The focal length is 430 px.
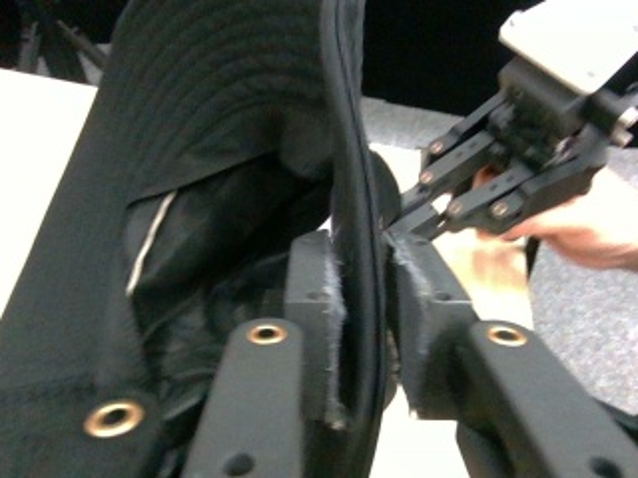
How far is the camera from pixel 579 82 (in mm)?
187

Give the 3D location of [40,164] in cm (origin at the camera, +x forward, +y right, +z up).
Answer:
(37.9, -24.6, 6.6)

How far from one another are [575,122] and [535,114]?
20 millimetres

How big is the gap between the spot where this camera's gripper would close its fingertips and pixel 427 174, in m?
0.16

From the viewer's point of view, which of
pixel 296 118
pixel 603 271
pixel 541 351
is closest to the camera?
pixel 541 351

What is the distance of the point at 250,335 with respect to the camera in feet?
0.23

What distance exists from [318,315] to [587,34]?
0.19m

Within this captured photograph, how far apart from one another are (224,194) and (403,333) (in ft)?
0.31

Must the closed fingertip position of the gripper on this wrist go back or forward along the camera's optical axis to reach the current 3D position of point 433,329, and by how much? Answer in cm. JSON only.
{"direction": "back", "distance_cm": 3.5}

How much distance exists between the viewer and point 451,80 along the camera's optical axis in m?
1.28

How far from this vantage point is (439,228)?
0.24 metres

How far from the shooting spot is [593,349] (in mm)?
1082

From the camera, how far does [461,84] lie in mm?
1288

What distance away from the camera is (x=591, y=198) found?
0.25m

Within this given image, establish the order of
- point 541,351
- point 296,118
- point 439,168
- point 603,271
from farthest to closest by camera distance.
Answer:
point 603,271, point 439,168, point 296,118, point 541,351

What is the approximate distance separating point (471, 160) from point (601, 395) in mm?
1034

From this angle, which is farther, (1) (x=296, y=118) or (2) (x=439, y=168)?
(2) (x=439, y=168)

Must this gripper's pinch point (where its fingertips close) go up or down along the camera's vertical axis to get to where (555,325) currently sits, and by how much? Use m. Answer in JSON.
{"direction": "down", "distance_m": 0.220}

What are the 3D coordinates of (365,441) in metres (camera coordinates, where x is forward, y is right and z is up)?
(0.084, 0.009, -0.040)

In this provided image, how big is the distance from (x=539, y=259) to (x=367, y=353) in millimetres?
1339

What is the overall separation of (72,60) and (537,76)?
53.52 inches

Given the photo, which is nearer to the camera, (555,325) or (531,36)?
(531,36)

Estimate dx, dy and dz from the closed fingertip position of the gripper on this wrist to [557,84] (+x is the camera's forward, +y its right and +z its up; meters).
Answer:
(0.084, 0.098, 0.077)

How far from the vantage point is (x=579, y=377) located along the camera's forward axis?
1.03 metres

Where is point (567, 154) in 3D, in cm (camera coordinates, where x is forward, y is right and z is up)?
(22.2, 12.8, 4.4)

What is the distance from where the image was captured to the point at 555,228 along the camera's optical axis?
9.99 inches

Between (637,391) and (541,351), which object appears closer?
(541,351)
